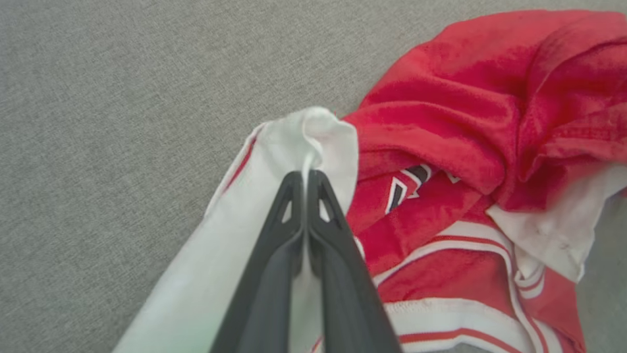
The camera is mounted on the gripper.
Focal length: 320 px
Input: the depth at point [537, 190]? (in cm) Return JSON.
Output: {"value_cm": 16.4}
Input: What distance separates point [91, 179] from point [525, 329]? (in cm) Return JSON.
Output: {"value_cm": 24.5}
Input: Figure out the depth difference between point [620, 294] and the closer point [159, 130]
(in cm) Return JSON.
Output: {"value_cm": 3.9}
Input: Point [85, 105] vs point [370, 58]: is the first one farther from the camera? Return JSON.
Output: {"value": false}
Input: camera to point [525, 329] distance pls
(in cm) Return JSON.
Output: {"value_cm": 18.4}
Input: Report the depth value at point [91, 179]. (in cm) Return JSON.
Output: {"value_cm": 15.7}
